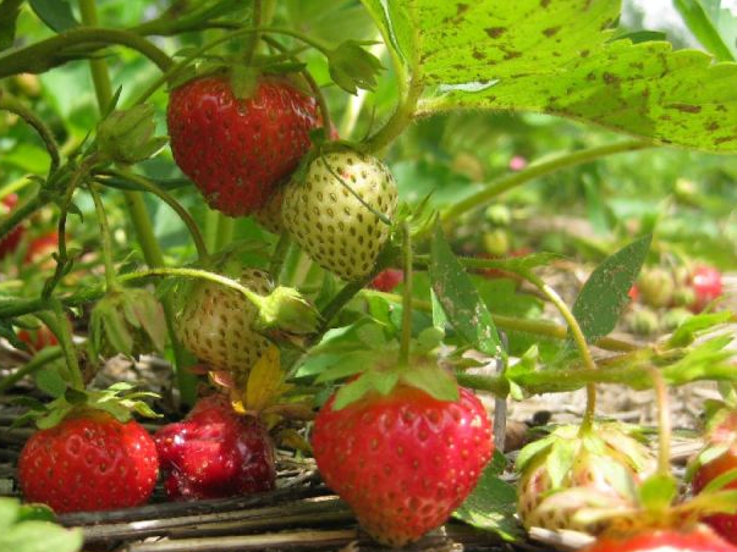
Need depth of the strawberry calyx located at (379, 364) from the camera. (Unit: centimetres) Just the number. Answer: 31.2
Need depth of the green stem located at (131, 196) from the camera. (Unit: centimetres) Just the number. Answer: 40.4
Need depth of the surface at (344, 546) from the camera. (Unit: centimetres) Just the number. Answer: 33.4
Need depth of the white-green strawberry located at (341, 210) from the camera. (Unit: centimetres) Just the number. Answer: 32.9
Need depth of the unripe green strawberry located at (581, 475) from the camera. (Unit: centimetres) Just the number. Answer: 31.3
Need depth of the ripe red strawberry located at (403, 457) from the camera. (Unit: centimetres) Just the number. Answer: 30.5
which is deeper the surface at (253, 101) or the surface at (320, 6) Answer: surface at (320, 6)
